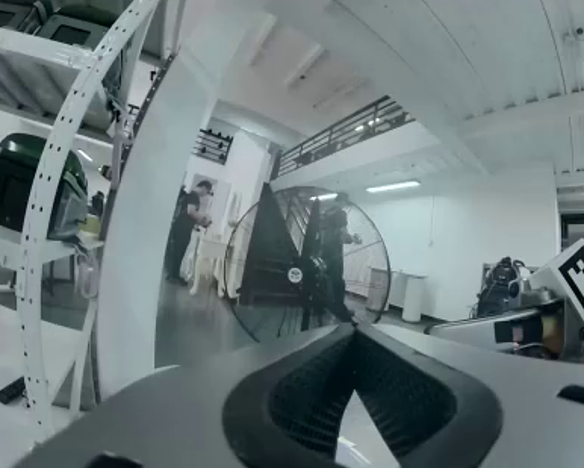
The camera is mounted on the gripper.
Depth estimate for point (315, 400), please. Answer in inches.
3.2

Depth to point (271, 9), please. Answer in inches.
45.8

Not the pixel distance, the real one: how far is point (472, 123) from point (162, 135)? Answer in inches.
111.5

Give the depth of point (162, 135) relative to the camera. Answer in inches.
33.5

